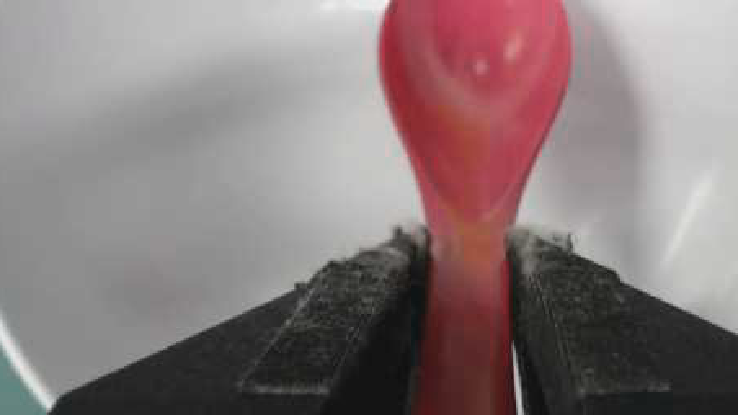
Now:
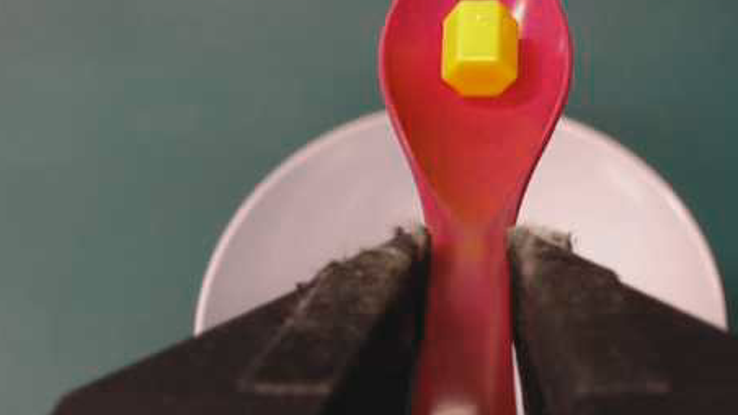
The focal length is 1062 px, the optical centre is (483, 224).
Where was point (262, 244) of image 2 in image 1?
[59, 4]
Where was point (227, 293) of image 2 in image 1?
[9, 95]
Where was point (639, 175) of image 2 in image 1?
out of view
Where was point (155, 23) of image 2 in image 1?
out of view
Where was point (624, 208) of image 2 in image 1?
out of view
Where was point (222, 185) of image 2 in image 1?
out of view
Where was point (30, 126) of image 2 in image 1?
out of view
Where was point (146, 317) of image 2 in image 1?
out of view
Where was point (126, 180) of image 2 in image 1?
out of view
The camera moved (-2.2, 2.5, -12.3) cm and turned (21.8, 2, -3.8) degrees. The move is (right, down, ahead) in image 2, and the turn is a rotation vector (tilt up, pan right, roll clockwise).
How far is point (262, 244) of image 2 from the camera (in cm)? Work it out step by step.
In image 1: (59, 4)
Lens distortion: small
Corrected for the turn = (59, 4) rotated by (-21.8, -2, 3.8) degrees = (22, 383)
Parallax in x = 22 − 262 = -240 px
Pixels from centre = 22 − 483 = -461 px
Depth = (focal length × move right − pixels from centre × move ahead) / parallax = (1062 × (-2.2) − (-461) × (-12.3)) / (-240) = (-2336.4 − 5670.3) / (-240) = -8006.7 / (-240) = 33.4 cm
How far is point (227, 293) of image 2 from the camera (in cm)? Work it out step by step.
In image 1: (9, 95)
Lens distortion: small
Corrected for the turn = (9, 95) rotated by (-21.8, -2, 3.8) degrees = (-51, 473)
Parallax in x = -51 − 227 = -278 px
Pixels from centre = -51 − 483 = -534 px
Depth = (focal length × move right − pixels from centre × move ahead) / parallax = (1062 × (-2.2) − (-534) × (-12.3)) / (-278) = (-2336.4 − 6568.2) / (-278) = -8904.6 / (-278) = 32.0 cm
